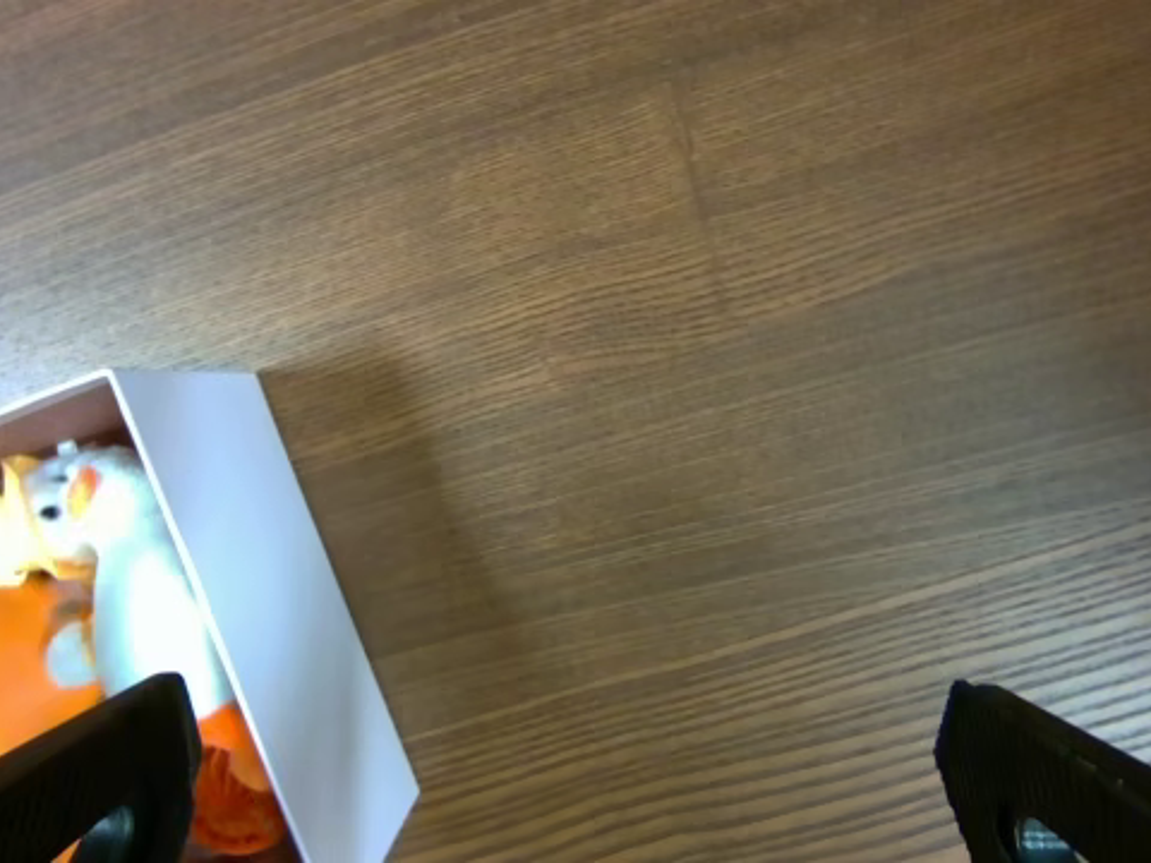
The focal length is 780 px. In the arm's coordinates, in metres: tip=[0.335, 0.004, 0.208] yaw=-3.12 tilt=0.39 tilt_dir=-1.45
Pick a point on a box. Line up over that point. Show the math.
Box: at (193, 415)
Going straight down, the gripper lands at: (612, 492)
Offset right in the image ≈ -0.142 m
Offset up in the image ≈ 0.031 m
Image right, in the arm's axes = (cos(yaw), sin(yaw)) = (cos(-3.12), sin(-3.12)) = (-1.000, -0.022)
Image up, in the arm's axes = (-sin(yaw), cos(yaw)) = (0.022, -1.000)
Move = offset right × image right + offset up × image up = -0.142 × (-1.000, -0.022) + 0.031 × (0.022, -1.000) = (0.143, -0.028) m
Goal = tip + move = (0.335, 0.004) + (0.143, -0.028) = (0.478, -0.024) m
Length of the move = √(0.143² + (-0.028)²) = 0.146 m
Lined up to begin with (within 0.02 m)? 0.146 ≥ 0.02, so no
